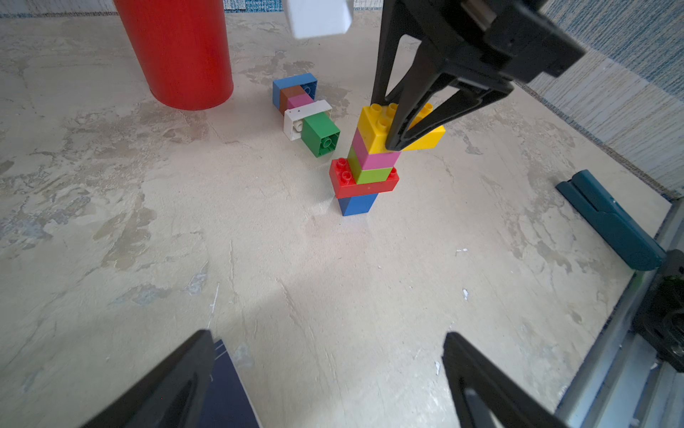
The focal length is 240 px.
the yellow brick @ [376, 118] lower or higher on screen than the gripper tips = Higher
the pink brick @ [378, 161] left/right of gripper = Right
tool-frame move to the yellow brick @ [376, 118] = 0.035 m right / 0.062 m up / 0.131 m forward
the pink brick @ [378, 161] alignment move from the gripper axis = 0.040 m right / 0.030 m up
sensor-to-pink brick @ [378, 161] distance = 0.199 m
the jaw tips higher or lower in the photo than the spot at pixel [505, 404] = Higher
